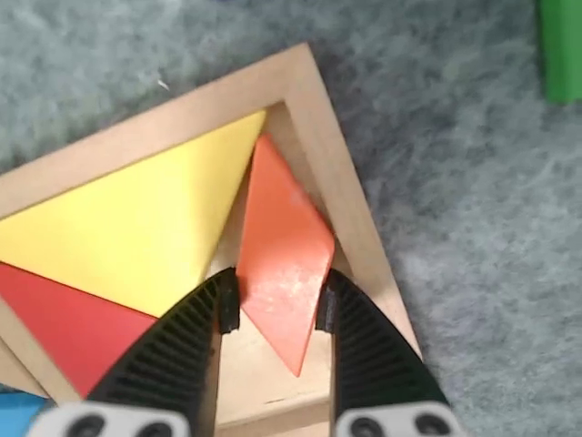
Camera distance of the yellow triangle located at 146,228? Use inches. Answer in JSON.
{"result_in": 4.8}
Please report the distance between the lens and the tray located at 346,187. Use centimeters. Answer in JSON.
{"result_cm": 11.2}
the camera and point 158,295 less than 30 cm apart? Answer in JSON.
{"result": true}
